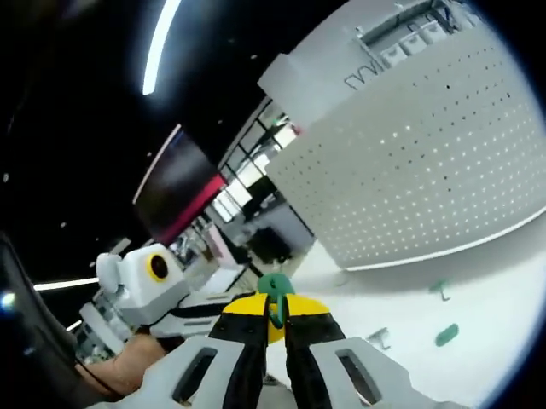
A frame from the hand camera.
**I want to know how far the green hook at (275, 294) is from the camera. I need it in millimetres. Digits only.**
114

**How far is the plate at (418, 153) from where the picture was taken? I need it in millimetres. Digits only.**
210

**How far into the scene is the point at (238, 132), counting from the camera? I need it in millimetres. Digits only.**
4141

**If I'm looking through this camera, how far away is the point at (364, 265)? I need it in millimetres. Digits only.**
427

**Which would the camera see as farther away: the point at (357, 271) or the point at (273, 229)?**
point at (273, 229)

**What is the depth value of the point at (166, 243)? I need it in millimetres. Digits only.**
828

**Find the depth of the point at (188, 272). I need it in millimetres. Digits only.**
4044

**What is the depth value of the point at (331, 197)? I need it in millimetres. Digits only.**
369

